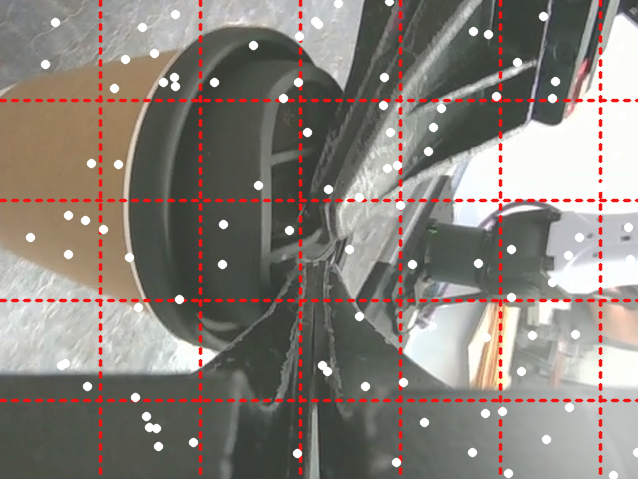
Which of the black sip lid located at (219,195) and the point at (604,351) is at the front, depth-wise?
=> black sip lid located at (219,195)
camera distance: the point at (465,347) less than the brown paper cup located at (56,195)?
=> no
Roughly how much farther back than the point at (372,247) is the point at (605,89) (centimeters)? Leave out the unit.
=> 21.0
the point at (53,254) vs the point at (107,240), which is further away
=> point at (53,254)
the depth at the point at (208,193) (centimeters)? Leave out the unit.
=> 12.2
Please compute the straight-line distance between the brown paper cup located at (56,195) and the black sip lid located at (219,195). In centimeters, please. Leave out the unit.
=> 4.8
